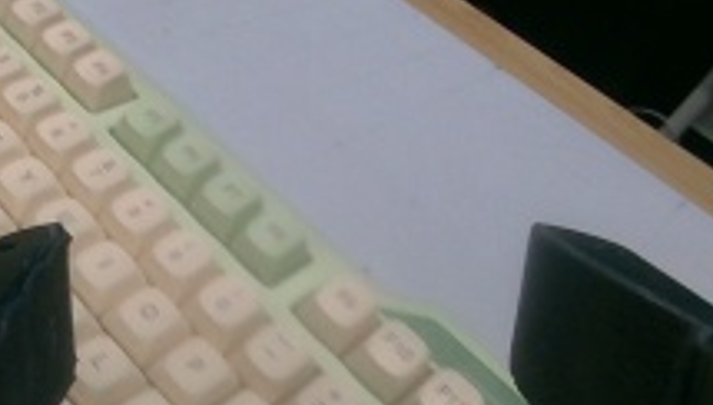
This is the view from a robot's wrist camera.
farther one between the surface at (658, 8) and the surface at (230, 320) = surface at (658, 8)
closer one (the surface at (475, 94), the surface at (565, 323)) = surface at (565, 323)
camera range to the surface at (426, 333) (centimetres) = 21.1
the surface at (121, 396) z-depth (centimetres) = 16.1
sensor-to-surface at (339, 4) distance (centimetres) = 41.9
